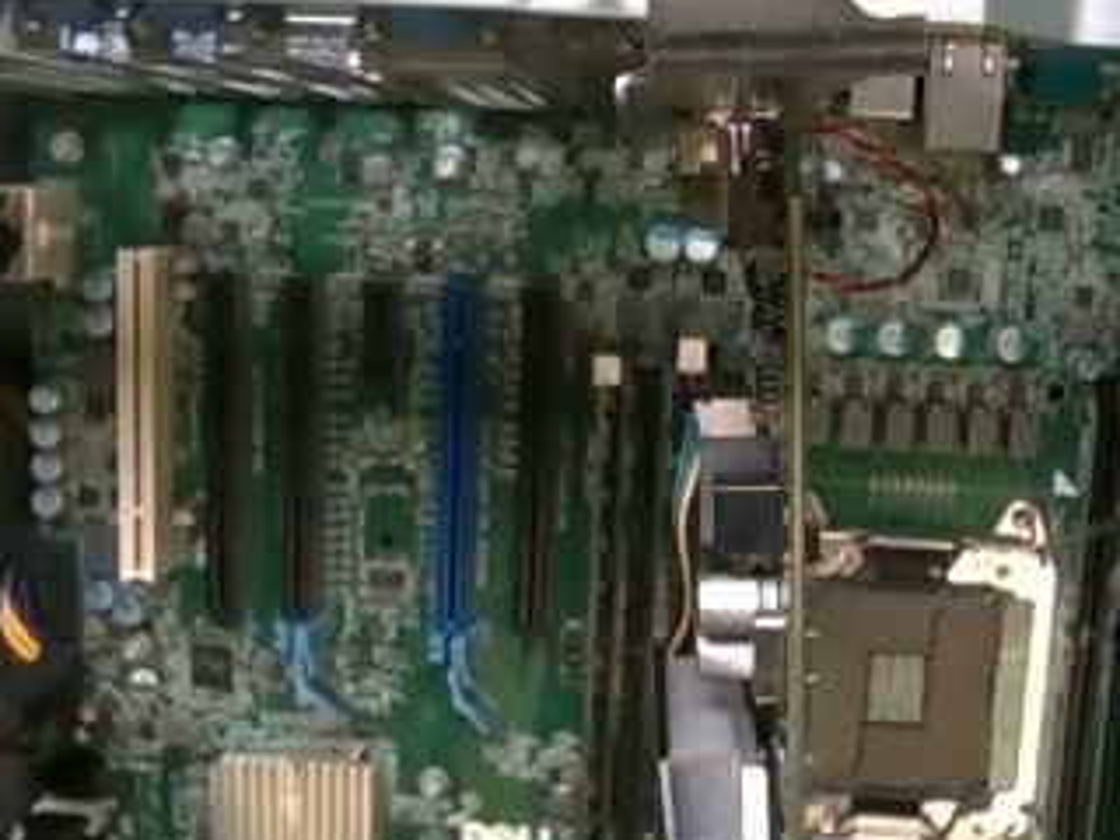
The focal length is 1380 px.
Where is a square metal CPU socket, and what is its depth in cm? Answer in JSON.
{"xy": [901, 656], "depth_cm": 35.4}
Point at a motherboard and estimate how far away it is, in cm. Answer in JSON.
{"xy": [372, 365], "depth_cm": 35.2}
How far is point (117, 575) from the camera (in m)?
0.365
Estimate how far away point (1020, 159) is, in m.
0.327
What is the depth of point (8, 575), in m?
0.343
